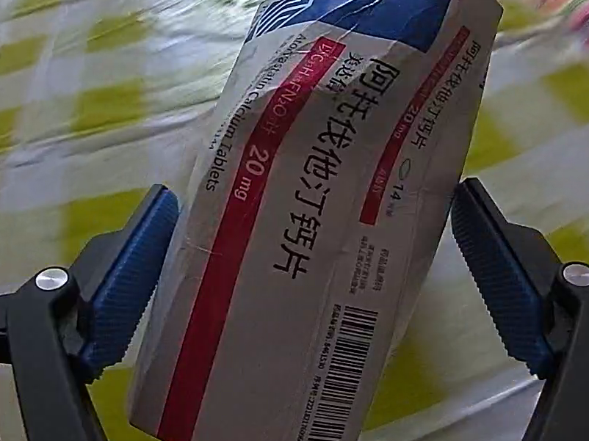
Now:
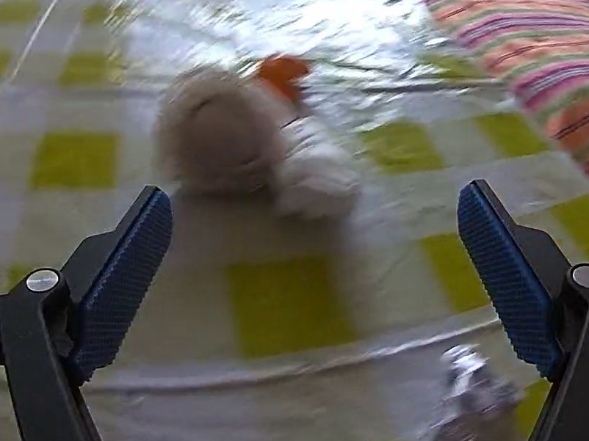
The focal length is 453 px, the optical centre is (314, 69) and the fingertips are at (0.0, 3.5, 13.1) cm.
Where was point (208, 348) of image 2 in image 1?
[286, 431]
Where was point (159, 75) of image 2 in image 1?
[181, 94]
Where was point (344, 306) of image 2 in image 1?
[427, 360]
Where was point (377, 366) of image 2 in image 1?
[469, 425]
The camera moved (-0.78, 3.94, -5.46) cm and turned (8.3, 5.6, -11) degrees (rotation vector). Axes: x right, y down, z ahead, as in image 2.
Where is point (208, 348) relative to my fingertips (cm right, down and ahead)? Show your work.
Match in image 1: (286, 431)
Lens distortion: too large to triangulate
Estimated depth ~ 17.2 cm
Right of the camera ~ -4.8 cm
Down from the camera ~ 12.6 cm
Offset = (right, down, depth) - fingertips = (-4.8, 12.6, 17.2) - (0.0, 3.5, 13.1) = (-4.8, 9.1, 4.1) cm
Between the fingers? no
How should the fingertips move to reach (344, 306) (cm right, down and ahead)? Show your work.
Match in image 1: (427, 360)
Lens distortion: too large to triangulate
Estimated depth ~ 20.5 cm
Right of the camera ~ 1.5 cm
Down from the camera ~ 11.9 cm
Offset = (right, down, depth) - fingertips = (1.5, 11.9, 20.5) - (0.0, 3.5, 13.1) = (1.5, 8.4, 7.4) cm
Between the fingers? no
